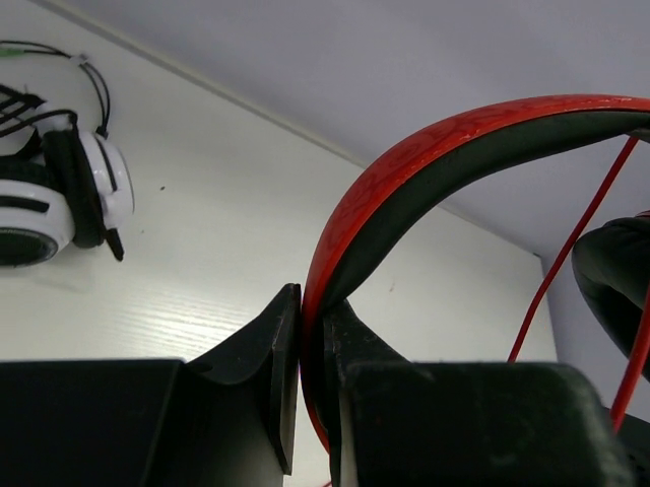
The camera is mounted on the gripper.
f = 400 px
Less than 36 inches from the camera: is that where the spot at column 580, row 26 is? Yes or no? Yes
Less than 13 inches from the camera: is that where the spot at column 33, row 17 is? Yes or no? No
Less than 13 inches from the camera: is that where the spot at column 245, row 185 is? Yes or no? No
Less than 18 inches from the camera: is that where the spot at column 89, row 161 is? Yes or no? Yes
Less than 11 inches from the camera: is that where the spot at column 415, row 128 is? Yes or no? No
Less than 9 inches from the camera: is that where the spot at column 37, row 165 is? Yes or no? No
